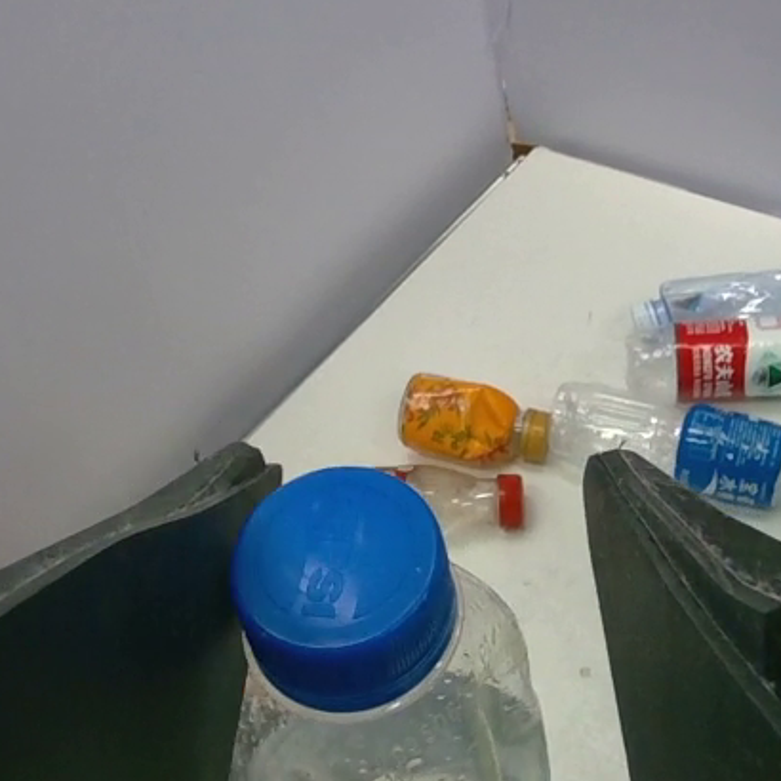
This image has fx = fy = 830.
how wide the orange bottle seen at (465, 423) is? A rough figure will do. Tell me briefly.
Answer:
I'd estimate 6 cm.
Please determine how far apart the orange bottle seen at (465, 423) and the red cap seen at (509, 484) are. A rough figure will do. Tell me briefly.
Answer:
About 6 cm.
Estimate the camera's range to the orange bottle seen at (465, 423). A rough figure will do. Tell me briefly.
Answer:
Looks like 65 cm.
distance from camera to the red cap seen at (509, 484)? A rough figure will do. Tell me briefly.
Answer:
Maybe 61 cm.
